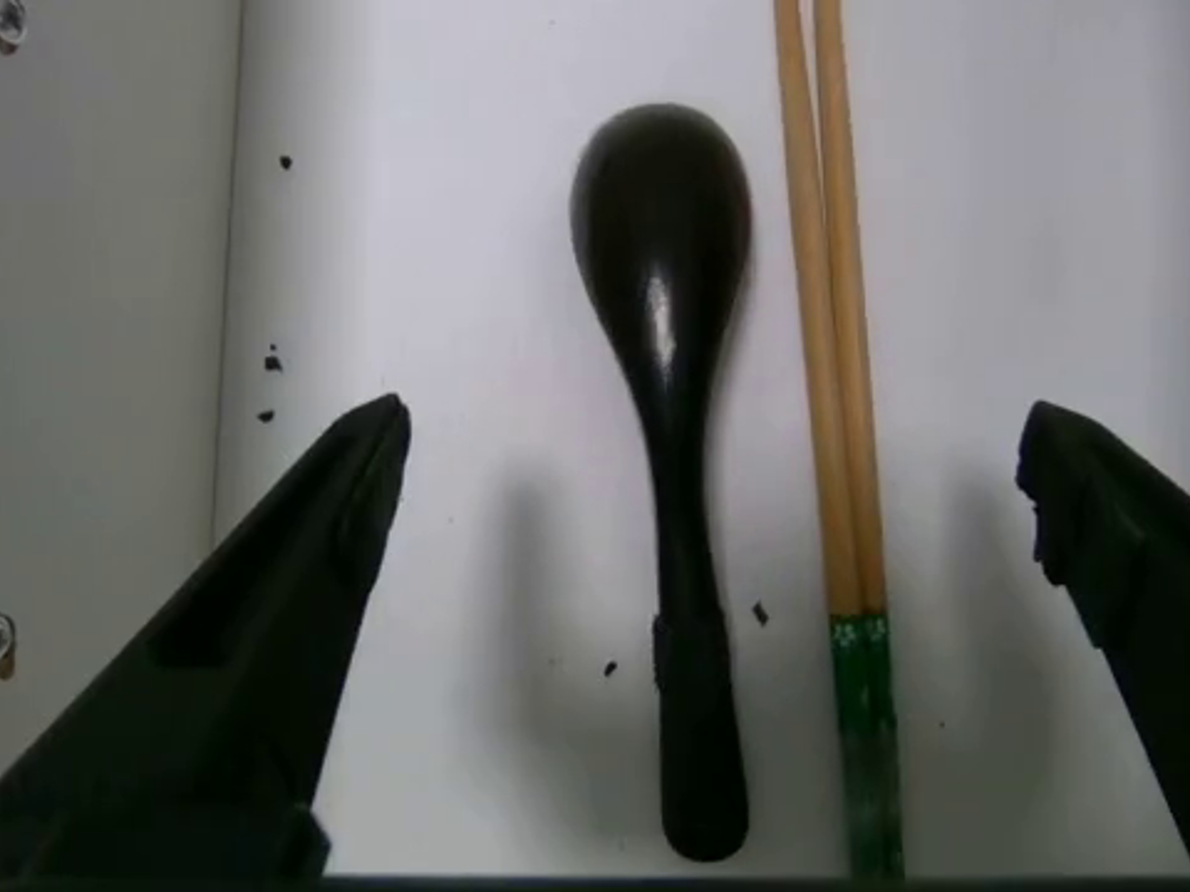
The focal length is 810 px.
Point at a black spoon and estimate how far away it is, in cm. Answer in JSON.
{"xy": [673, 447], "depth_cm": 16.7}
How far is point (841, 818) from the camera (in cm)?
18.2
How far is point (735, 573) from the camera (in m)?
0.184
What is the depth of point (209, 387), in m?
0.185
